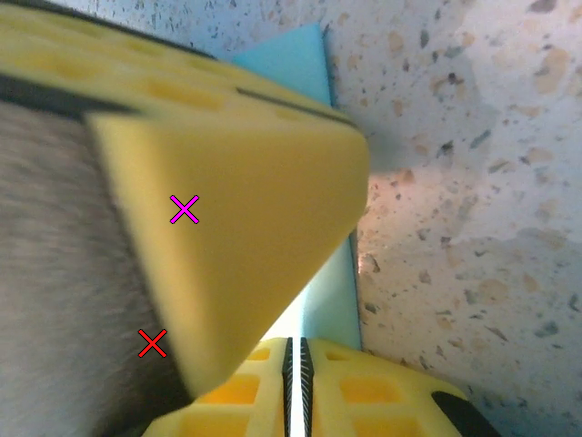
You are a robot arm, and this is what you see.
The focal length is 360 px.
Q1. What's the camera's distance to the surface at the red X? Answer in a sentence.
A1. The surface at the red X lies at roughly 3.8 cm from the camera.

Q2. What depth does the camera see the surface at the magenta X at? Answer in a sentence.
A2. The estimated depth of the surface at the magenta X from the camera is 3.3 cm.

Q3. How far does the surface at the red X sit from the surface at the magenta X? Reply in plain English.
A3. Straight-line distance, the surface at the magenta X to the surface at the red X: 1.6 cm.

